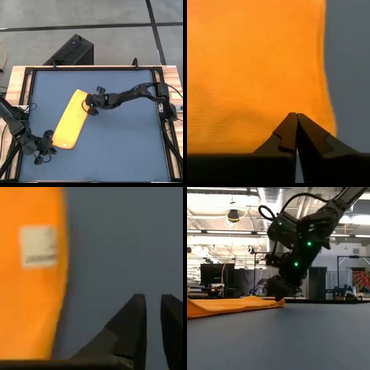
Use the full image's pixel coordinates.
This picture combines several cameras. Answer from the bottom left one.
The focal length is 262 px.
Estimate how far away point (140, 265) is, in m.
0.195
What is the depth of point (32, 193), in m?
0.183
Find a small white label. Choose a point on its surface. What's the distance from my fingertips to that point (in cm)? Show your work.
Where the fingertips would meet: at (153, 307), depth ≈ 11.0 cm
Small white label: at (39, 247), depth ≈ 16.9 cm
Ahead = object depth − fingertip depth = 16.9 − 11.0 = 5.9 cm
Right of the fingertips ≈ -6.8 cm
Down from the fingertips ≈ -2.8 cm
Distance = √(ahead² + right² + down²) = √(5.9² + (-6.8)² + (-2.8)²) = 9.4 cm
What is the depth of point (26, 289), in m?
0.160
